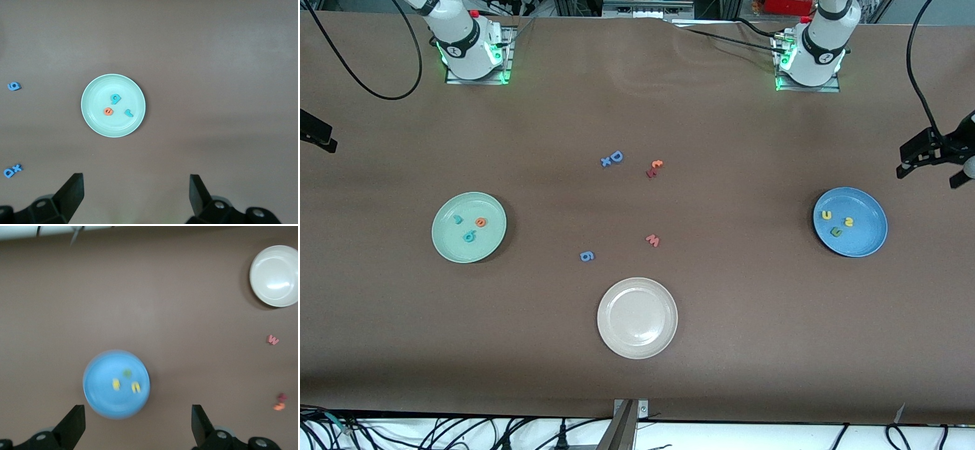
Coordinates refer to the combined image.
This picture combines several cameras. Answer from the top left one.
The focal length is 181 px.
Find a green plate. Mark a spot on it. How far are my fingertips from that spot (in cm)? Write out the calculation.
Where the fingertips would meet: at (138, 178), depth ≈ 16.4 cm
Green plate: at (112, 105), depth ≈ 57.5 cm
Forward = object depth − fingertip depth = 57.5 − 16.4 = 41.1 cm
Right of the fingertips ≈ -10.8 cm
Down from the fingertips ≈ -8.2 cm
Total distance = √(forward² + right² + down²) = √(41.1² + (-10.8)² + (-8.2)²) = 43.3 cm
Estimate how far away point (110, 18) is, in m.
0.53
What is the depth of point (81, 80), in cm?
56.5
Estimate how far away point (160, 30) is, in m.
0.54
